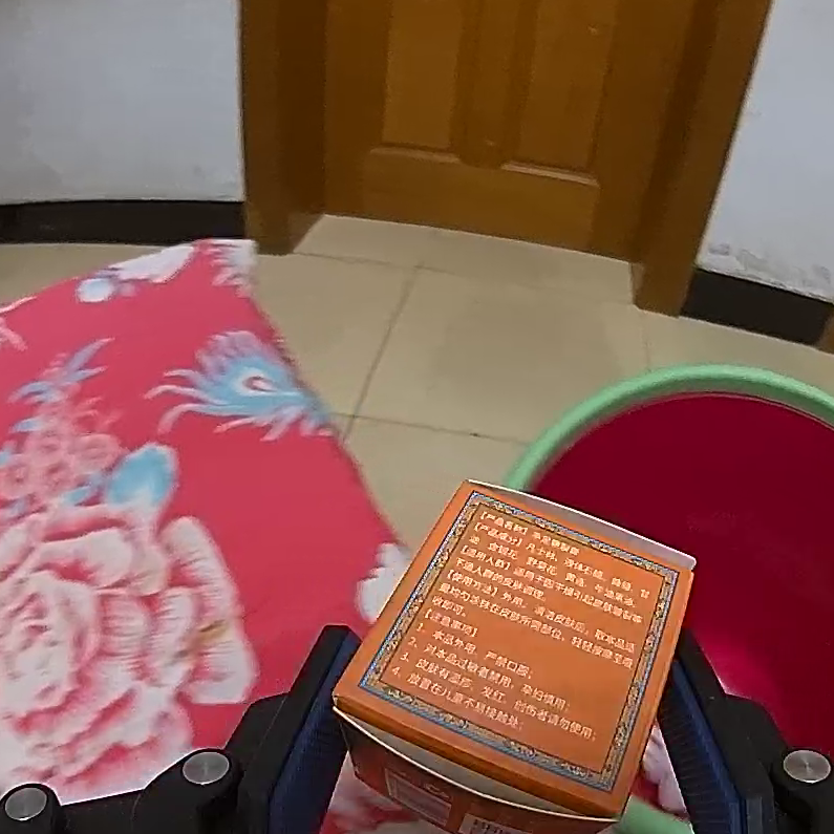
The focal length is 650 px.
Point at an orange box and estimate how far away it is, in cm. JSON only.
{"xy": [501, 696], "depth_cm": 8.8}
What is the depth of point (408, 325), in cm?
122.4
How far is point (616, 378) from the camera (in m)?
1.197
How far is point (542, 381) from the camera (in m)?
1.165
